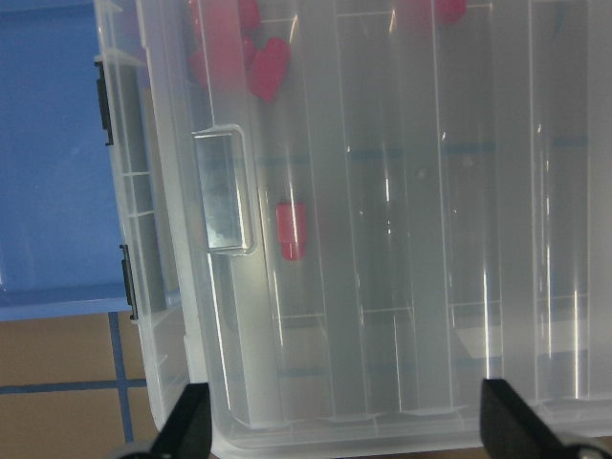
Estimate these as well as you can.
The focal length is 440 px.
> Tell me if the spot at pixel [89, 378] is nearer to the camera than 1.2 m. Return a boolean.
True
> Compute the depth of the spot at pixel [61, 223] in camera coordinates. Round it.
0.46 m
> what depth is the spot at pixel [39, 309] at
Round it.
0.46 m
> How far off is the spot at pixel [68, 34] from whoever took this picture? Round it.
0.44 m
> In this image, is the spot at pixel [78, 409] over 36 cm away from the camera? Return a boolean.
True
